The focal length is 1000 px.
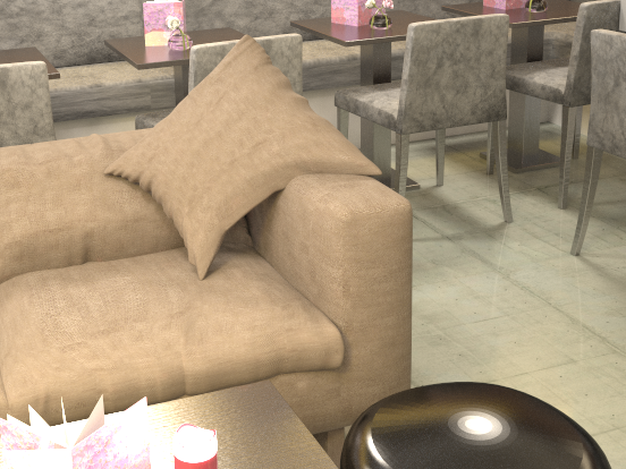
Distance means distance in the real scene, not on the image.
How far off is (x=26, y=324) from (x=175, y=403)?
18.7 inches

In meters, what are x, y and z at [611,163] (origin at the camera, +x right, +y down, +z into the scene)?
(1.24, -0.30, 4.32)

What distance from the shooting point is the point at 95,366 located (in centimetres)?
195

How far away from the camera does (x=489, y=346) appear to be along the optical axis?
112 inches

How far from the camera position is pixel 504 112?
140 inches

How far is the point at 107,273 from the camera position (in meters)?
2.30

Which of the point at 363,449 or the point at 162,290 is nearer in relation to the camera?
the point at 363,449

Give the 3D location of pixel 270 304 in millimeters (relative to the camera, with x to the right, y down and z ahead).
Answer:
(-91, 146, 2155)

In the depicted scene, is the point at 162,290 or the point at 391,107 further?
the point at 391,107

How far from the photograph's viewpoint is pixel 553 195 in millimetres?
3962

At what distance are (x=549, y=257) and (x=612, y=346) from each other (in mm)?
600

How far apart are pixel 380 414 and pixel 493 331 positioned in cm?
128

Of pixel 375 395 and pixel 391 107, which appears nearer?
pixel 375 395

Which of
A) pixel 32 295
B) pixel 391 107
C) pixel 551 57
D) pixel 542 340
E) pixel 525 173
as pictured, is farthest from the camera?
pixel 551 57

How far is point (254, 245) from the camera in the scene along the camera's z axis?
2.51m

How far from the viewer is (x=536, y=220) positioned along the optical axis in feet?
12.2

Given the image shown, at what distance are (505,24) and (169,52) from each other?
1.15 m

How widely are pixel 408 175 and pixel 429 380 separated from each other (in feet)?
5.43

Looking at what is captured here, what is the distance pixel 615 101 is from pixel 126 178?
157 centimetres

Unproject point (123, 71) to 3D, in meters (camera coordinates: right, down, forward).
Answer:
(-0.78, -0.67, 4.04)

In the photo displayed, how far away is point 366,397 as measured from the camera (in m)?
2.21

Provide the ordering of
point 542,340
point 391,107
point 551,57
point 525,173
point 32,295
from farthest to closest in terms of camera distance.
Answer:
point 551,57, point 525,173, point 391,107, point 542,340, point 32,295

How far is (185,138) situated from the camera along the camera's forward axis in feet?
7.44
